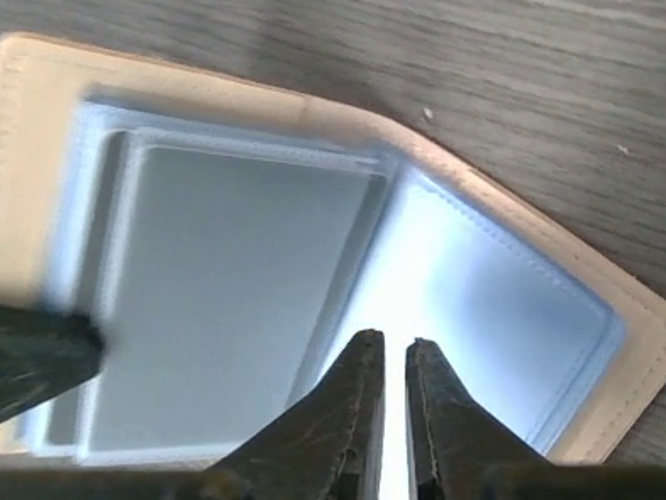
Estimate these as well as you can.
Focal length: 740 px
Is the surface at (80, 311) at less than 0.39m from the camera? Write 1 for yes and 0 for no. 1
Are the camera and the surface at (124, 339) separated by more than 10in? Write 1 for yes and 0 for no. 0
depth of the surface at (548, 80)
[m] around 0.144m
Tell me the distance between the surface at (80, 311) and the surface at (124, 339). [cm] around 1.1cm
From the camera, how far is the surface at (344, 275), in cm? around 17.8cm
